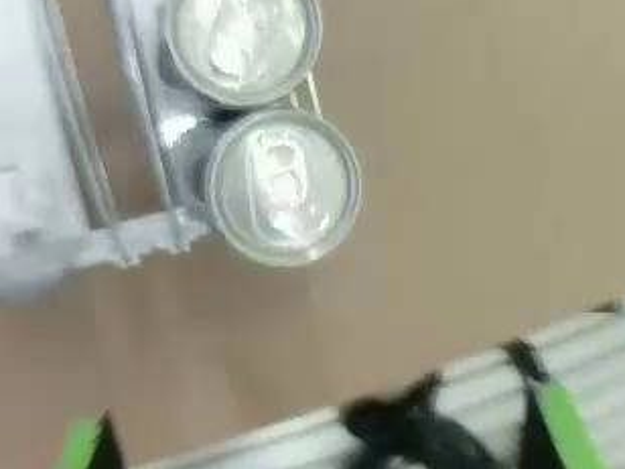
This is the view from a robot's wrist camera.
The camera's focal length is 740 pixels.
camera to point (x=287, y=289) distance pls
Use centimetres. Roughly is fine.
42 cm.
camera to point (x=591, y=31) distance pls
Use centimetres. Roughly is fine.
44 cm.
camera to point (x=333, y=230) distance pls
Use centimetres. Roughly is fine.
26 cm.
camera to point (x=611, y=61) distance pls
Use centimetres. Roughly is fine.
45 cm.
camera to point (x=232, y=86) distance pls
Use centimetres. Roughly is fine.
25 cm.
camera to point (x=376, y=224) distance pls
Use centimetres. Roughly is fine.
42 cm.
